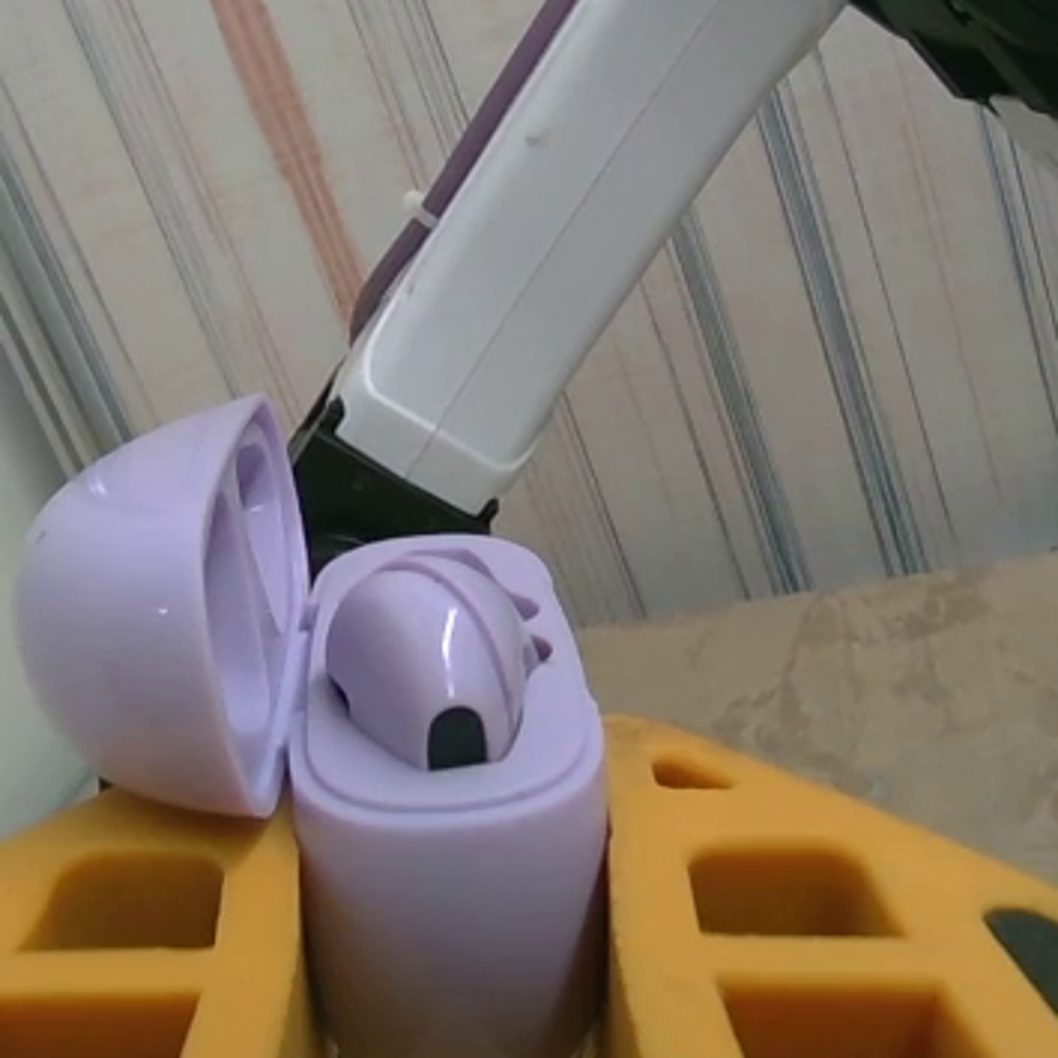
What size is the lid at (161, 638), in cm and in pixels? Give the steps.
Actual span ≈ 2.5 cm
Edge pixels: (161, 428), (161, 799)
Apparent span = 799 - 428 = 371 px
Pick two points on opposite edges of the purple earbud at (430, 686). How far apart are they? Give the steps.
Actual span ≈ 1.4 cm
Edge pixels: (430, 554), (430, 769)
Apparent span = 769 - 554 = 215 px
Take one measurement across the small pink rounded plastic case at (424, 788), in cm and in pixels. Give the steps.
Actual span ≈ 4.6 cm
Edge pixels: (128, 447), (596, 986)
Apparent span = √((596 - 128)² + (986 - 447)²) = 714 px
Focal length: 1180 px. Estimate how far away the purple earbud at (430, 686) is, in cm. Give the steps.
Depth = focal length × actual span / apparent span = 1180 × 1.4 / 215 = 7.7 cm
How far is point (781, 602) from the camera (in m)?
0.707
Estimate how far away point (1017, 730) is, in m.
0.539
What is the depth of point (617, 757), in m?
0.080
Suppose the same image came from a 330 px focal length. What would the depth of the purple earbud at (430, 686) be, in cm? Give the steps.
Depth = focal length × actual span / apparent span = 330 × 1.4 / 215 = 2.1 cm
